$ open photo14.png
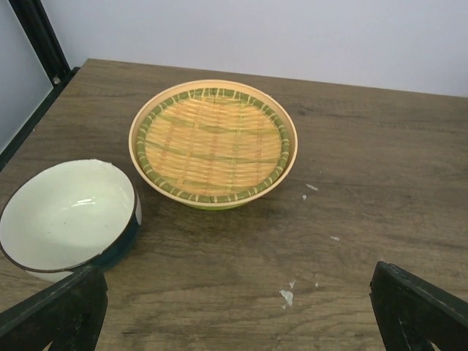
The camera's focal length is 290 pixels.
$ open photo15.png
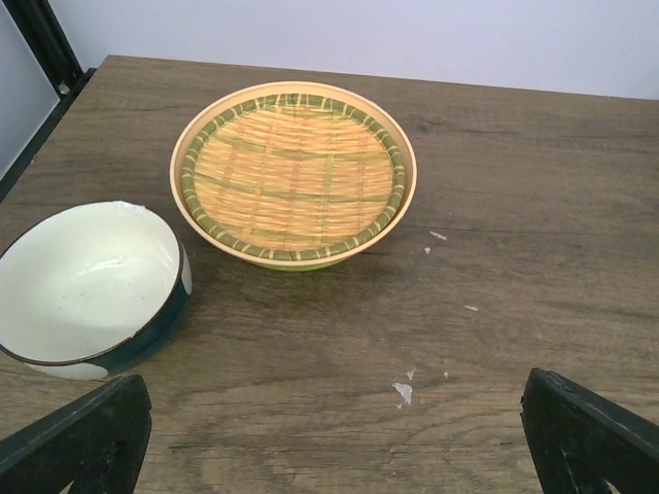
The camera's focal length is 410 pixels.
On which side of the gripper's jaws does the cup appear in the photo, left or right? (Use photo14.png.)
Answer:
left
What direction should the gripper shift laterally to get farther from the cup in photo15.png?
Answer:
right
